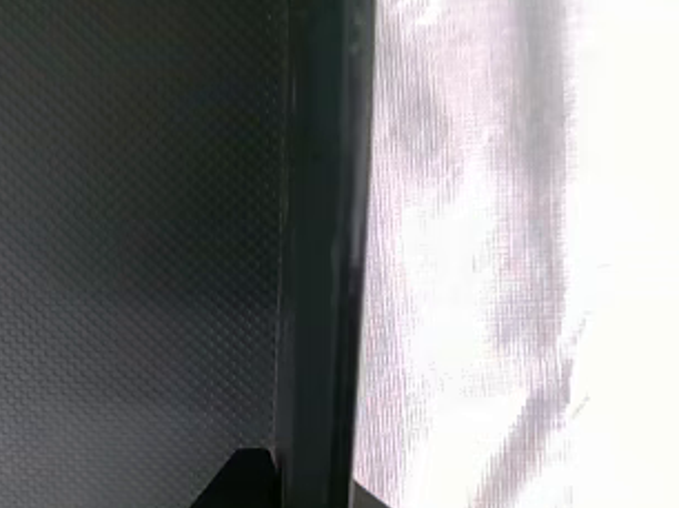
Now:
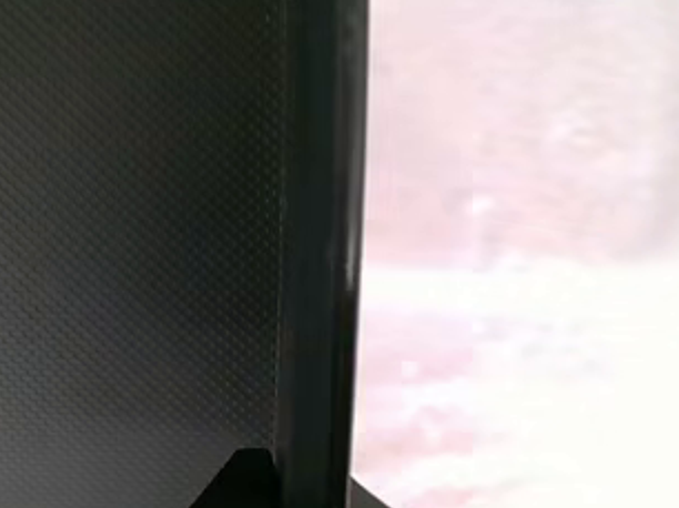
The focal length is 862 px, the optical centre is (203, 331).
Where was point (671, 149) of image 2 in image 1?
out of view
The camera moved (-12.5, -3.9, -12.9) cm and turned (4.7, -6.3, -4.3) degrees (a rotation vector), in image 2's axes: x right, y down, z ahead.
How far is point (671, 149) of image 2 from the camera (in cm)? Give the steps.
In image 1: out of view, so can't triangulate
Depth ≈ 29.3 cm
